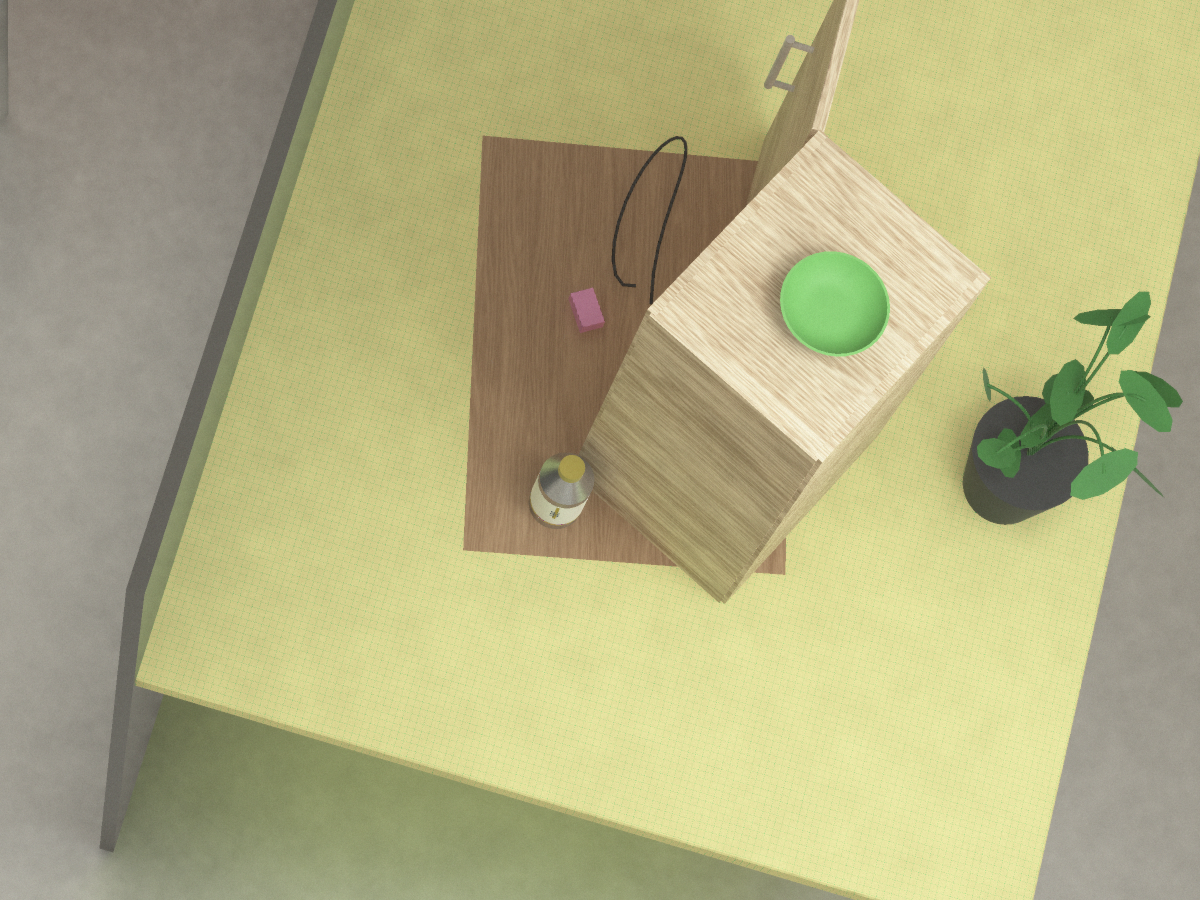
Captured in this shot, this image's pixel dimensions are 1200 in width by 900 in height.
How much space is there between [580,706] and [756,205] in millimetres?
696

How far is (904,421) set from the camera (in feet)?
14.197

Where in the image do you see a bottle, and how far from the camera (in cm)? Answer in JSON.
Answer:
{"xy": [561, 490], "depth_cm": 411.2}

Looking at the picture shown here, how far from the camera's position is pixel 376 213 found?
4.306 metres

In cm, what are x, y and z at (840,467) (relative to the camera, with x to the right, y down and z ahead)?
(27.9, 2.0, 411.4)

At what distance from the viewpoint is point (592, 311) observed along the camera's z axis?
4.287 meters

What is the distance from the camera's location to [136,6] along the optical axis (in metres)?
5.346

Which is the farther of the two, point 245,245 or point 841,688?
point 841,688

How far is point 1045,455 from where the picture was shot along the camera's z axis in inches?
165.45

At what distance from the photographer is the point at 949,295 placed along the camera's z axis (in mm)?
3789

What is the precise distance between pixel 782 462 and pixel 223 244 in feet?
5.537

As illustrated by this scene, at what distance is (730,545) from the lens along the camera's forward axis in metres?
4.054

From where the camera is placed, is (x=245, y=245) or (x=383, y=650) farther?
(x=383, y=650)

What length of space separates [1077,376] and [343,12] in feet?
3.161

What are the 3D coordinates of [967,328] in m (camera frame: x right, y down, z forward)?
(0.454, -0.150, 4.379)

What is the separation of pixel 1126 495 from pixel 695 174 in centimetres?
124.1

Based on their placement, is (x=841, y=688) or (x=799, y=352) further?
(x=841, y=688)

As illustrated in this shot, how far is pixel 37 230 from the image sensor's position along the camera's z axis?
521.0 centimetres
